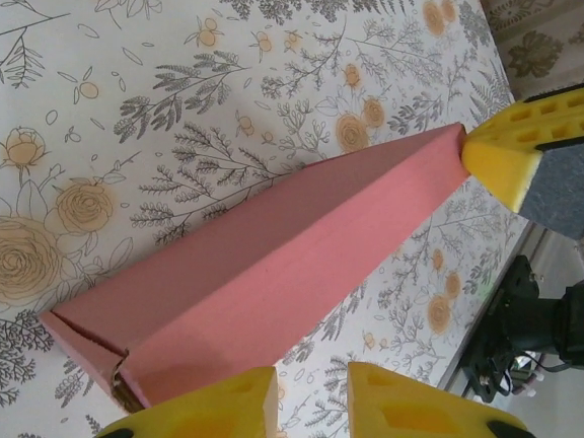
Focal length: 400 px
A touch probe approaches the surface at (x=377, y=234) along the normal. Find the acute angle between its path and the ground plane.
86 degrees
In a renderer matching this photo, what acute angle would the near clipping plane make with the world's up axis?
52 degrees
